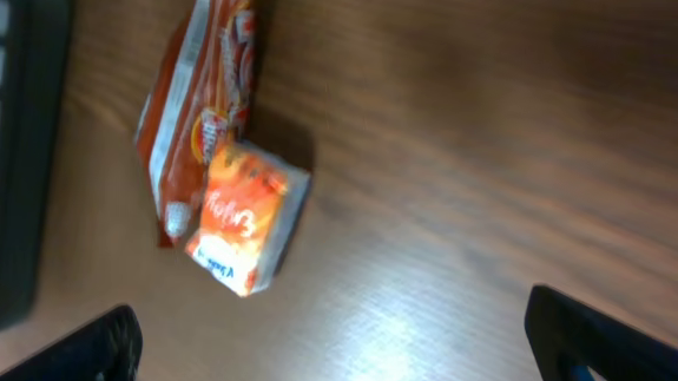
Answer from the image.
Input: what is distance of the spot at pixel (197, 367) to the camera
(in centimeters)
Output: 26 centimeters.
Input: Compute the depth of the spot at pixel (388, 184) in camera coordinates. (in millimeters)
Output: 198 millimeters.
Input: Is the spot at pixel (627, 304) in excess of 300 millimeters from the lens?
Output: Nope.
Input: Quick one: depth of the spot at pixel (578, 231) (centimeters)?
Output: 17 centimeters.
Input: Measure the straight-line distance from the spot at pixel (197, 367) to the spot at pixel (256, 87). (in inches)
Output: 8 inches.
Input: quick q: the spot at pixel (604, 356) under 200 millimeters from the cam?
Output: Yep.
